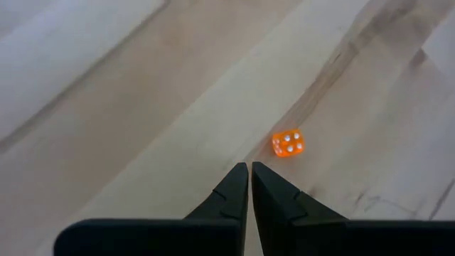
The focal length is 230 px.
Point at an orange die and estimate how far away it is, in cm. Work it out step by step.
Location: (288, 142)
Edges: (273, 147), (303, 140)
Size in pixels = √((303 − 273)² + (147 − 140)²) = 31 px
True size ≈ 1.9 cm
Distance from the camera = focal length × true size ÷ size in pixels = 230 × 1.9 ÷ 31 = 14.1 cm
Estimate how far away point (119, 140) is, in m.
0.123
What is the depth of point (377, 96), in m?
0.165
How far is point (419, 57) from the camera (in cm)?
17.8
